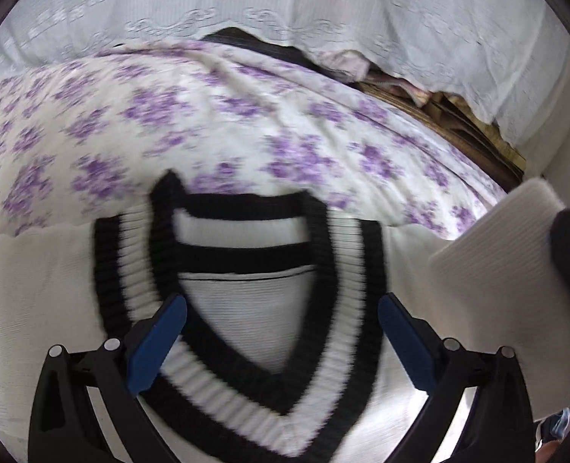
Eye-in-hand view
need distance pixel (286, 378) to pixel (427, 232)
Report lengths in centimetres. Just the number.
19.7
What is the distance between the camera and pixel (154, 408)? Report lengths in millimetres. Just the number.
87
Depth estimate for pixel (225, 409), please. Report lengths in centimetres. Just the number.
10.1
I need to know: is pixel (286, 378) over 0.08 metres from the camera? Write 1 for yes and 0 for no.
1
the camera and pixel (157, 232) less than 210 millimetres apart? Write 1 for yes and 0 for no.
1
